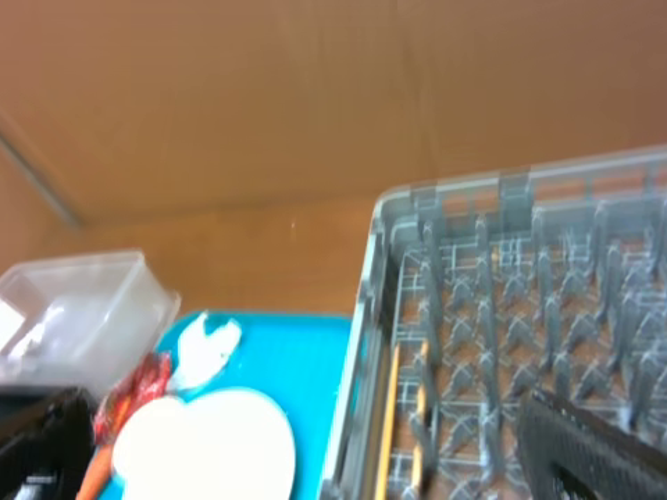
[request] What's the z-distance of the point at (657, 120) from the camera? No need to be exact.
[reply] It's roughly 54 cm from the lens.
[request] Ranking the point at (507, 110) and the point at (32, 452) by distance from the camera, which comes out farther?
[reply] I'd go with the point at (507, 110).
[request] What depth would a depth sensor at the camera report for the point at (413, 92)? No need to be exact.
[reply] Depth: 59 cm.
